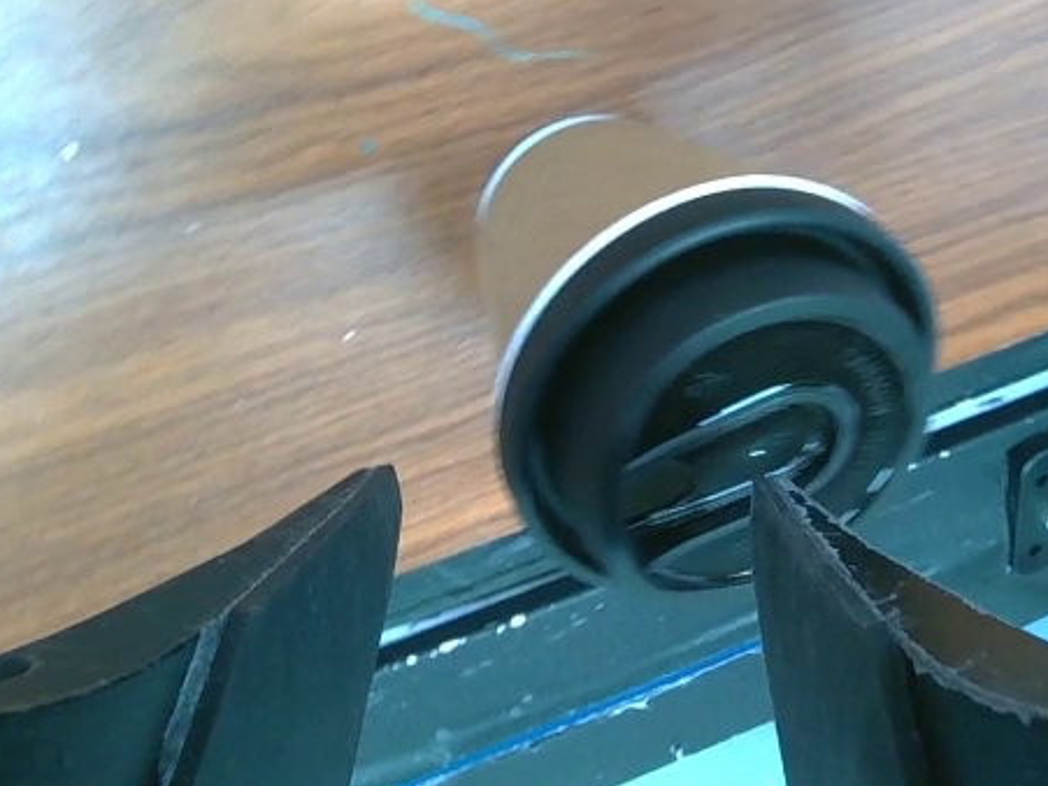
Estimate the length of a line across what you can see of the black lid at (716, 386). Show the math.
Physical size ≈ 8.3 cm
Edge pixels: (521, 505), (913, 267)
Size in pixels = √((913 − 521)² + (505 − 267)²) = 459 px
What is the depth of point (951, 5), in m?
0.26
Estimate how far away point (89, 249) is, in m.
0.21
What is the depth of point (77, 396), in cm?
22.9
